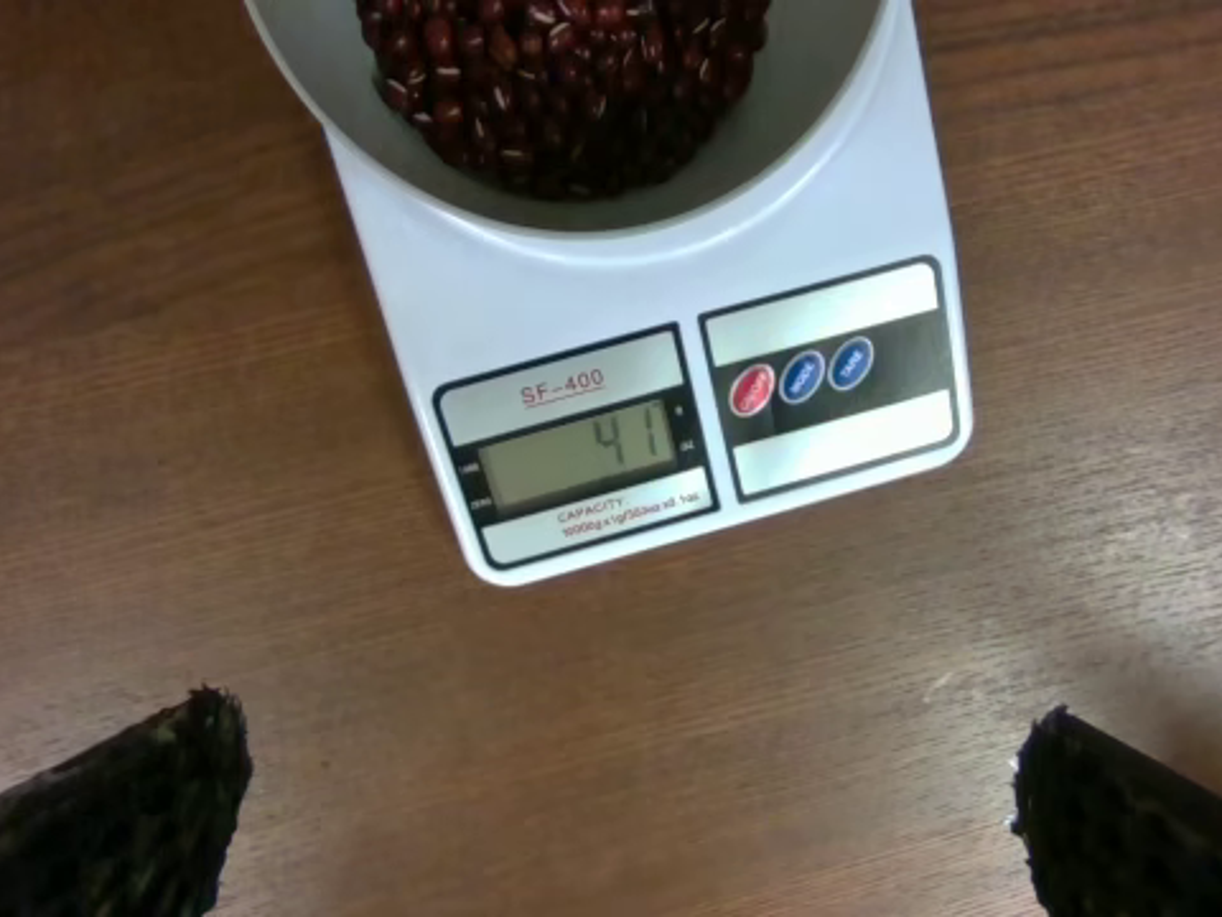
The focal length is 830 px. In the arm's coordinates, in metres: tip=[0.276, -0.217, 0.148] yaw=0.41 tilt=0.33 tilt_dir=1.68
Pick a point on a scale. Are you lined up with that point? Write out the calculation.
Scale: at (688, 378)
Going straight down, the gripper lands at: (595, 509)
Offset right in the picture ~ 0.026 m
Offset up in the picture ~ 0.037 m
Picture right, in the arm's axes = (cos(yaw), sin(yaw)) = (cos(0.41), sin(0.41)) = (0.917, 0.399)
Picture up, in the arm's axes = (-sin(yaw), cos(yaw)) = (-0.399, 0.917)
Move = offset right * picture right + offset up * picture up = 0.026 * (0.917, 0.399) + 0.037 * (-0.399, 0.917) = (0.009, 0.044) m
Target = tip + move = (0.276, -0.217) + (0.009, 0.044) = (0.285, -0.173) m
Distance to move = sqrt(0.009**2 + 0.044**2) = 0.045 m
Lined up (within 0.02 m)? 0.045 >= 0.02, so no
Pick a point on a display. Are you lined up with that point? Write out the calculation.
Display: at (614, 447)
Going straight down, the gripper lands at: (595, 509)
Offset right in the picture ~ 0.005 m
Offset up in the picture ~ 0.017 m
Picture right, in the arm's axes = (cos(yaw), sin(yaw)) = (cos(0.41), sin(0.41)) = (0.917, 0.399)
Picture up, in the arm's axes = (-sin(yaw), cos(yaw)) = (-0.399, 0.917)
Move = offset right * picture right + offset up * picture up = 0.005 * (0.917, 0.399) + 0.017 * (-0.399, 0.917) = (-0.002, 0.018) m
Target = tip + move = (0.276, -0.217) + (-0.002, 0.018) = (0.274, -0.199) m
Distance to move = sqrt((-0.002)**2 + 0.018**2) = 0.018 m
Lined up (within 0.02 m)? 0.018 < 0.02, so yes
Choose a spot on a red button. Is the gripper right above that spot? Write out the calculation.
Red button: at (757, 383)
Going straight down, the gripper lands at: (595, 509)
Offset right in the picture ~ 0.045 m
Offset up in the picture ~ 0.035 m
Picture right, in the arm's axes = (cos(yaw), sin(yaw)) = (cos(0.41), sin(0.41)) = (0.917, 0.399)
Picture up, in the arm's axes = (-sin(yaw), cos(yaw)) = (-0.399, 0.917)
Move = offset right * picture right + offset up * picture up = 0.045 * (0.917, 0.399) + 0.035 * (-0.399, 0.917) = (0.027, 0.050) m
Target = tip + move = (0.276, -0.217) + (0.027, 0.050) = (0.303, -0.167) m
Distance to move = sqrt(0.027**2 + 0.050**2) = 0.057 m
Lined up (within 0.02 m)? 0.057 >= 0.02, so no
